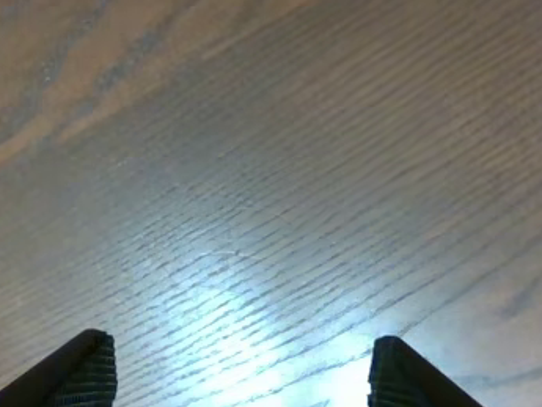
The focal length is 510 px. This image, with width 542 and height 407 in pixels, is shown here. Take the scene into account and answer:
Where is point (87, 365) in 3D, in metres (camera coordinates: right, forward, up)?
(-0.032, 0.087, -0.028)

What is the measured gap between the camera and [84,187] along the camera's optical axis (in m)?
0.234

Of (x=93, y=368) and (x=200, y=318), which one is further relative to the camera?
(x=200, y=318)

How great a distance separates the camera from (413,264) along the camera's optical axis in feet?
0.818

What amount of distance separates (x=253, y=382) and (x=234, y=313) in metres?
0.041

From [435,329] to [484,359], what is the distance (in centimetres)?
3.1

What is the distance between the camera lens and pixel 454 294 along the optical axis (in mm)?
254

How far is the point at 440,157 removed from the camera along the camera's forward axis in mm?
234

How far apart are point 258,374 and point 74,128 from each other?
0.153 metres

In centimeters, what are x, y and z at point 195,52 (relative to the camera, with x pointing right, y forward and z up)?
(-3.3, 21.7, 6.5)

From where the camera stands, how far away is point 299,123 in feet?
0.746

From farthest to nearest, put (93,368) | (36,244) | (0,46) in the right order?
(36,244) → (0,46) → (93,368)

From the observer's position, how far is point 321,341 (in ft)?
0.856

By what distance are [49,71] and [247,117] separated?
9.0cm

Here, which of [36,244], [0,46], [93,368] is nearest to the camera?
[93,368]

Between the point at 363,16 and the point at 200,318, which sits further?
the point at 200,318

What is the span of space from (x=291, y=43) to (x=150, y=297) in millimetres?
139

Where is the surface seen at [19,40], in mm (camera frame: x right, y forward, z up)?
(-110, 213, 71)

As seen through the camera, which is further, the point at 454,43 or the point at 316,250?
the point at 316,250

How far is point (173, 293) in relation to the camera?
0.824 ft

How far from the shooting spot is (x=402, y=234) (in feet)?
0.802

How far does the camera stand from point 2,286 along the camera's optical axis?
0.248 metres

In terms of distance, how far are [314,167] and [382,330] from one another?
91mm
